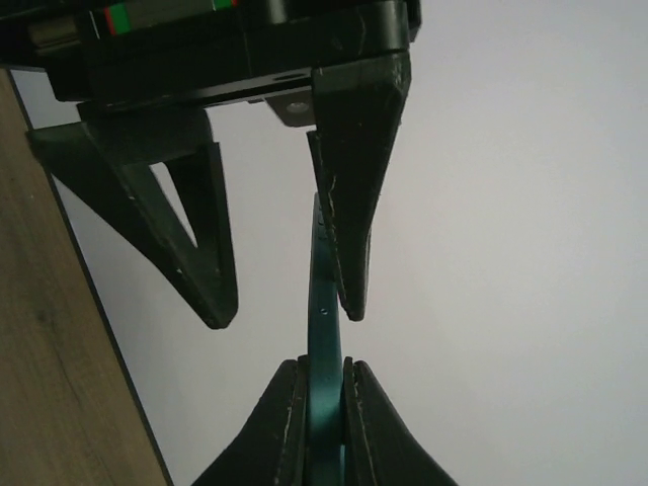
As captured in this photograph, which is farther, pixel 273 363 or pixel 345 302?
pixel 273 363

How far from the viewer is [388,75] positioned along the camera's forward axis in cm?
7.7

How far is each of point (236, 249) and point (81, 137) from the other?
449 mm

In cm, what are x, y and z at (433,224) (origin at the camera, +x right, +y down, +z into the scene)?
(14.7, -2.5, 51.9)

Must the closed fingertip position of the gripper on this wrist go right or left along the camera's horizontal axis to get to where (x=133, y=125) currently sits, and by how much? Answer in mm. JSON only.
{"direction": "left", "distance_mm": 51}

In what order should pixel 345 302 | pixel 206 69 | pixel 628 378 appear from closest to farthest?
pixel 206 69
pixel 345 302
pixel 628 378

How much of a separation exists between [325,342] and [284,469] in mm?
40

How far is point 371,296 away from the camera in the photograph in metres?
0.520

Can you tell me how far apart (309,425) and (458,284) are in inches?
18.74

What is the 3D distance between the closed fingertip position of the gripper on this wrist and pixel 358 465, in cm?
4.1

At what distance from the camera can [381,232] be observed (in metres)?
0.522

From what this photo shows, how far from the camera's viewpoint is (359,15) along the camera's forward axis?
74mm

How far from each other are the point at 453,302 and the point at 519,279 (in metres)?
0.091

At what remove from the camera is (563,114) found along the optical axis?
515 millimetres

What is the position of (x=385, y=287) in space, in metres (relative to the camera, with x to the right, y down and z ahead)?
(0.083, 0.058, 0.520)

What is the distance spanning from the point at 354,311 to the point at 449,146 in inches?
17.77

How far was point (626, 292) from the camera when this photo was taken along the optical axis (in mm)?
504

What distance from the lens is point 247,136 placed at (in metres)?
0.539

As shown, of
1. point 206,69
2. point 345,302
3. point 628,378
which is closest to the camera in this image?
point 206,69

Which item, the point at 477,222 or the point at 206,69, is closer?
the point at 206,69

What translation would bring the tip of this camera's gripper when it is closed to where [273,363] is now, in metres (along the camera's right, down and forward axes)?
(-0.066, 0.127, 0.431)

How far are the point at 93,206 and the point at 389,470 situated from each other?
0.094m

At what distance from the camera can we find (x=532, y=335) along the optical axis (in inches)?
20.04

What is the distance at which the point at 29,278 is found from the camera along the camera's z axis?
0.407 m

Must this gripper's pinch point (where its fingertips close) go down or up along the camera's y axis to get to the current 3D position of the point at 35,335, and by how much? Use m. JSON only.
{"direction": "down", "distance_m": 0.057}

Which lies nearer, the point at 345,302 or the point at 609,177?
the point at 345,302

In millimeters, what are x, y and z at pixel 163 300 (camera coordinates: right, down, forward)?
(-216, 78, 535)
